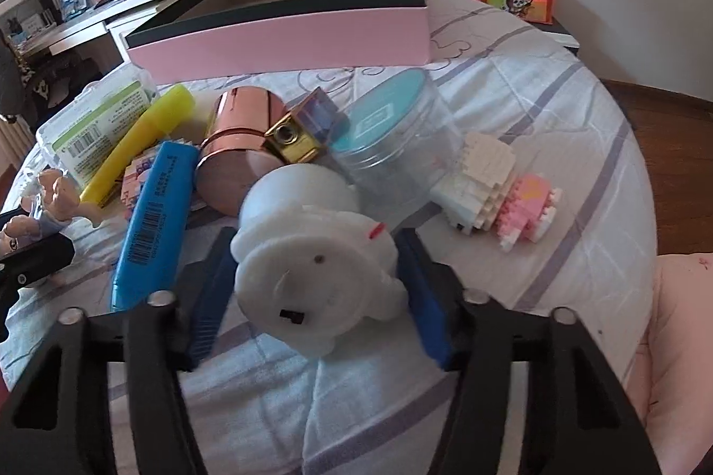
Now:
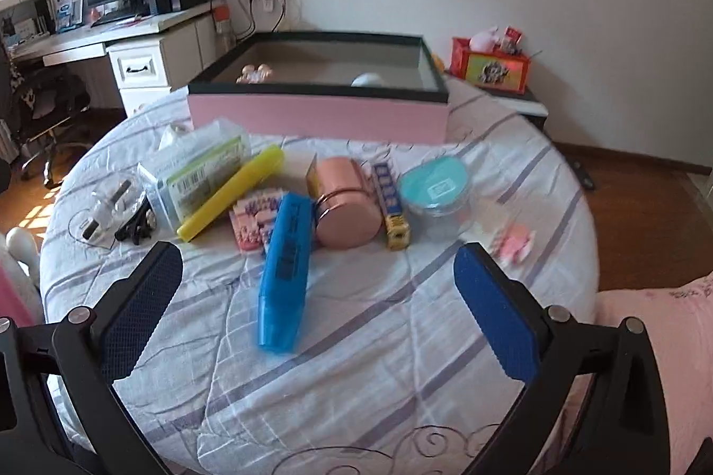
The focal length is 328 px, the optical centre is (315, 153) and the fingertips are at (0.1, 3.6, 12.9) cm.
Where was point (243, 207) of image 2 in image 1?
[135, 167]
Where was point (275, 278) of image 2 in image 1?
[127, 260]
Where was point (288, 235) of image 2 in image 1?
[152, 201]
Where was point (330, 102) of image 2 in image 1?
[275, 26]
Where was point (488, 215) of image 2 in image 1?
[480, 160]
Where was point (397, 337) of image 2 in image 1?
[289, 369]
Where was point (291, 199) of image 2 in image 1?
[168, 150]
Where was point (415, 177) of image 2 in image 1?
[358, 107]
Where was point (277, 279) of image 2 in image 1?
[129, 262]
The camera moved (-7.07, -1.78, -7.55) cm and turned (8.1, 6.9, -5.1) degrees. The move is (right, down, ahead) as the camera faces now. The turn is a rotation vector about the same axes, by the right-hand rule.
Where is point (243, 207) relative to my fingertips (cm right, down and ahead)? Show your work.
Match in image 1: (135, 167)
Lens distortion: too large to triangulate
Depth by eye ~ 22.4 cm
Right of the camera = (x - centre x) * depth / focal length = (243 - 315) * 22.4 / 328 = -4.9 cm
Down from the camera = (y - centre y) * depth / focal length = (207 - 153) * 22.4 / 328 = 3.7 cm
From the fingertips = (right, down, depth) - fingertips = (-4.9, 3.7, 22.4) - (0.1, 3.6, 12.9) = (-5.0, 0.1, 9.5) cm
Would the fingertips close on that exact spot? no
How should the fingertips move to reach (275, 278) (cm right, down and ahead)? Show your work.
Match in image 1: (127, 260)
Lens distortion: too large to triangulate
Depth by eye ~ 17.0 cm
Right of the camera ~ -2.2 cm
Down from the camera ~ 6.8 cm
From the fingertips = (right, down, depth) - fingertips = (-2.2, 6.8, 17.0) - (0.1, 3.6, 12.9) = (-2.3, 3.2, 4.1) cm
Would the fingertips close on that exact spot? no
